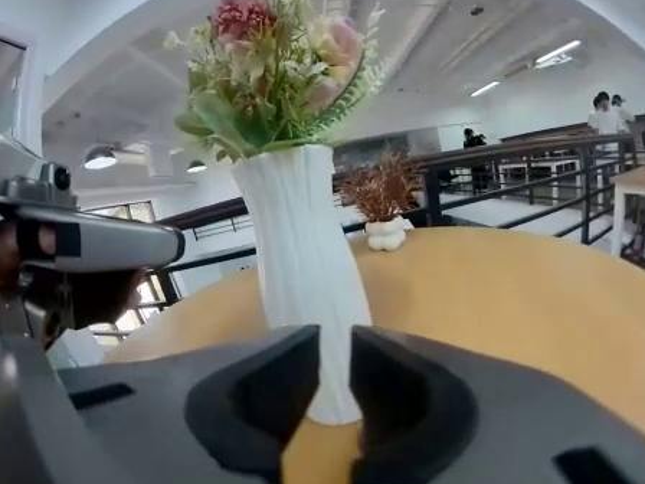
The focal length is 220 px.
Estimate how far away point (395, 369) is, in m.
0.075
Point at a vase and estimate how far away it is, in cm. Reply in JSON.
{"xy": [307, 265], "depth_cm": 12.7}
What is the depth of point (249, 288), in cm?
47.0
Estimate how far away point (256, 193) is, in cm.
13.0
